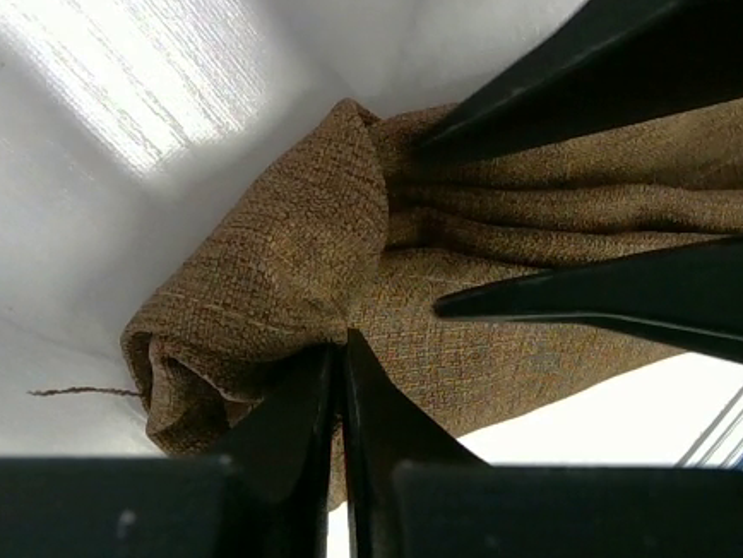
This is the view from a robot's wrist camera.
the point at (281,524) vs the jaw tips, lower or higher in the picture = lower
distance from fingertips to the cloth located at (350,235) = 0.033 metres
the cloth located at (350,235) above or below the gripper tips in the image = above
